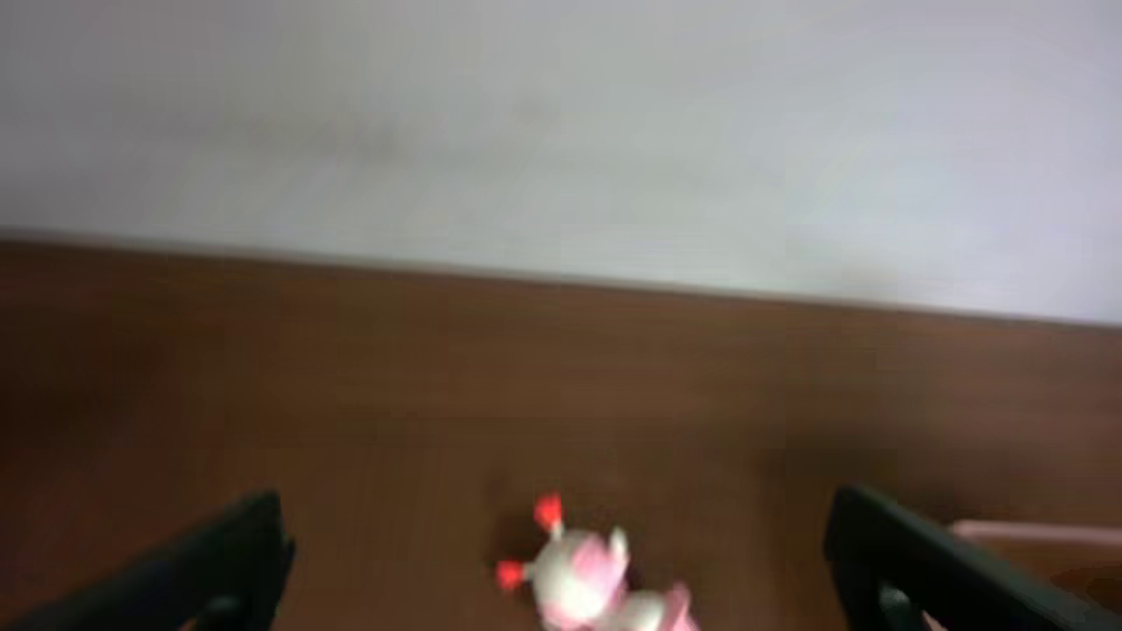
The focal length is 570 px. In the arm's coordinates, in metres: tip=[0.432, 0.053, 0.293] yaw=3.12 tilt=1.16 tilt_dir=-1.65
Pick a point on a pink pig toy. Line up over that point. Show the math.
Pink pig toy: at (574, 572)
Where the gripper would land: below the image
Offset right in the image ≈ 0.044 m
Offset up in the image ≈ 0.067 m
Image right, in the arm's axes = (cos(yaw), sin(yaw)) = (cos(3.12), sin(3.12)) = (-1.000, 0.022)
Image up, in the arm's axes = (-sin(yaw), cos(yaw)) = (-0.022, -1.000)
Move = offset right × image right + offset up × image up = 0.044 × (-1.000, 0.022) + 0.067 × (-0.022, -1.000) = (-0.045, -0.066) m
Target = tip + move = (0.432, 0.053) + (-0.045, -0.066) = (0.387, -0.013) m
Distance to move = √((-0.045)² + (-0.066)²) = 0.080 m
Lined up before moving (within 0.02 m)? 0.080 ≥ 0.02, so no
